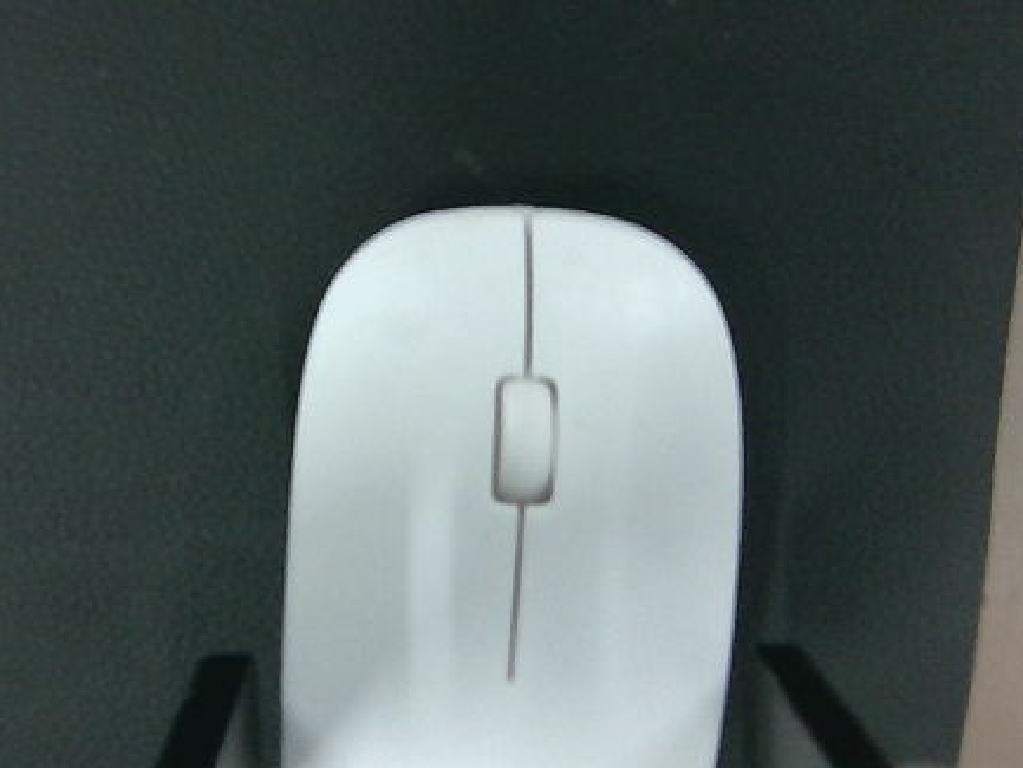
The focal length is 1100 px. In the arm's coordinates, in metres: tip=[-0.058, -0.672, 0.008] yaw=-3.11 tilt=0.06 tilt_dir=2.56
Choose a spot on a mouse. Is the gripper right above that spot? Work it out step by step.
Mouse: pixel (513, 532)
Going straight down, the gripper lands at: (496, 698)
Gap right in the image ≈ 0.000 m
Gap up in the image ≈ 0.032 m
Image right, in the arm's axes = (cos(yaw), sin(yaw)) = (cos(-3.11), sin(-3.11)) = (-1.000, -0.032)
Image up, in the arm's axes = (-sin(yaw), cos(yaw)) = (0.032, -1.000)
Move = gap right · image right + gap up · image up = 0.000 · (-1.000, -0.032) + 0.032 · (0.032, -1.000) = (0.001, -0.032) m
Goal = tip + move = (-0.058, -0.672) + (0.001, -0.032) = (-0.057, -0.704) m
Length of the move = √(0.001² + (-0.032)²) = 0.032 m
Lined up (within 0.02 m)? 0.032 ≥ 0.02, so no
